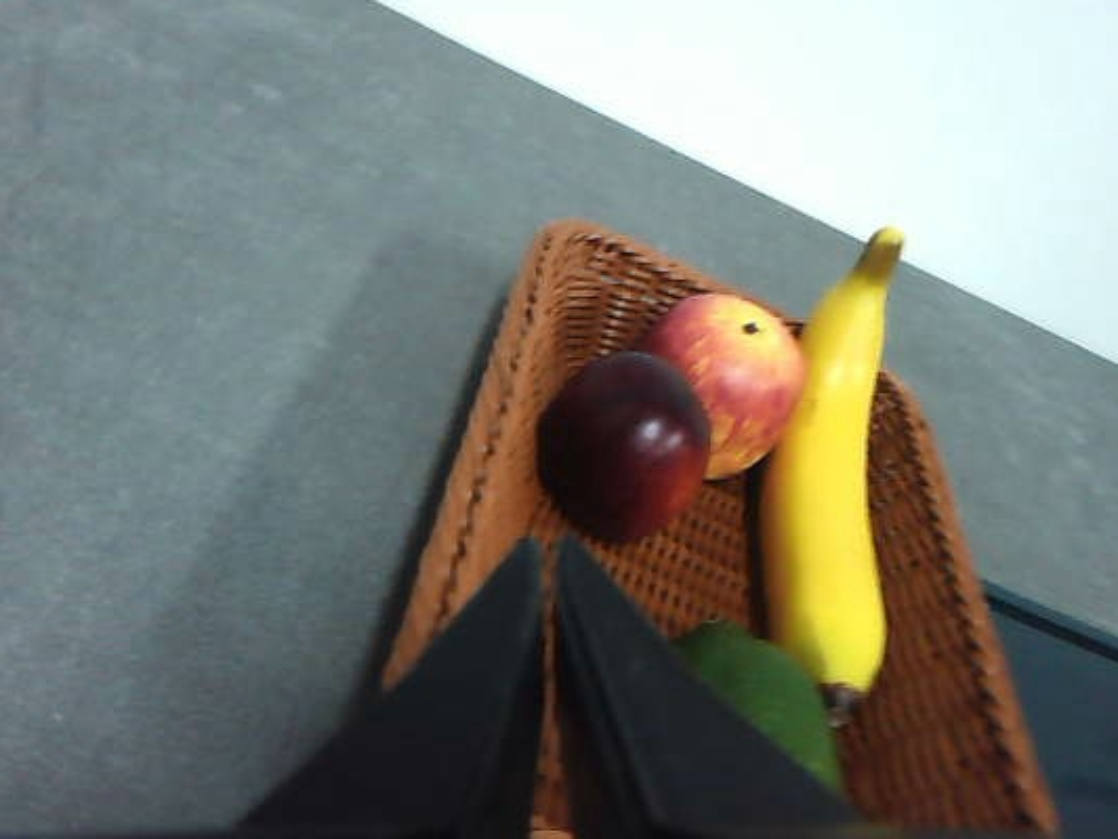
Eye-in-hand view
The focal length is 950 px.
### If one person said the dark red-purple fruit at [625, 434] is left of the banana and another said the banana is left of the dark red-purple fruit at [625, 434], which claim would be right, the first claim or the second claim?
the first claim

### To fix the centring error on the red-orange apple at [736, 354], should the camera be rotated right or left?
right

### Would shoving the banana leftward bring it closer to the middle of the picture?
yes

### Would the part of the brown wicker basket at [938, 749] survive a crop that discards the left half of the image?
yes

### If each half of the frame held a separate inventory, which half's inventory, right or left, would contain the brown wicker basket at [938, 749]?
right

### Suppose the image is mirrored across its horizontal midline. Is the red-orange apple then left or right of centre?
right

